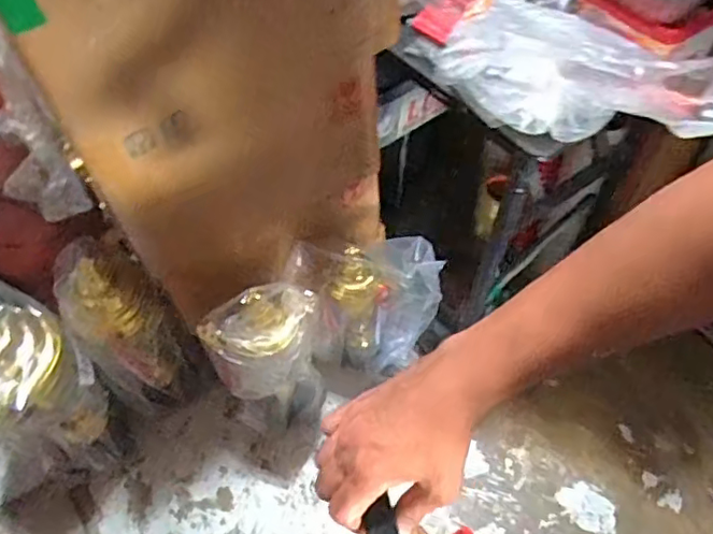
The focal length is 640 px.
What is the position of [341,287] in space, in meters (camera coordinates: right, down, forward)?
(-0.029, 0.038, 1.203)

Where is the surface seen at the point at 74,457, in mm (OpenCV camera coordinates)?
(-582, 393, 1305)

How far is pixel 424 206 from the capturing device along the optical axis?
1744mm

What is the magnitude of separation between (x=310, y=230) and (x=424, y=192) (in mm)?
580

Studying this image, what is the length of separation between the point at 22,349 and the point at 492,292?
90.9cm

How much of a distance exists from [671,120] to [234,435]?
1.052 metres

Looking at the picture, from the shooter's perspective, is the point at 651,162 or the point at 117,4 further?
the point at 651,162

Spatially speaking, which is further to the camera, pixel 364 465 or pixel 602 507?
pixel 602 507

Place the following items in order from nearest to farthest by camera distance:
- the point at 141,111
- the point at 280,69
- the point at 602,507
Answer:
the point at 141,111, the point at 280,69, the point at 602,507

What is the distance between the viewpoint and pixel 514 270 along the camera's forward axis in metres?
1.347

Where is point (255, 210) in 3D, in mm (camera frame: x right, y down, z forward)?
(-183, -103, 1150)

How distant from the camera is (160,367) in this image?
1.341 meters

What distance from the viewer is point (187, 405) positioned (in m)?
1.416

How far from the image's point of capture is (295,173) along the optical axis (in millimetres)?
1121

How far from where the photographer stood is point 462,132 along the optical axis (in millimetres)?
1508

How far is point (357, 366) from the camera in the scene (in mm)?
1503

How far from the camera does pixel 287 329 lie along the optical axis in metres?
1.113

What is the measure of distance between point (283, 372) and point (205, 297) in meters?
0.220

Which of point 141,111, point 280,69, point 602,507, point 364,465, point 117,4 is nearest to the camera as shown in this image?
point 364,465

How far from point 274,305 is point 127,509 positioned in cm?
63.4

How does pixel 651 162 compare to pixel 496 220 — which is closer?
pixel 651 162

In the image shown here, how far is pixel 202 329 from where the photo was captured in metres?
1.093

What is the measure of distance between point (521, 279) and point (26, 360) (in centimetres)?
95.7
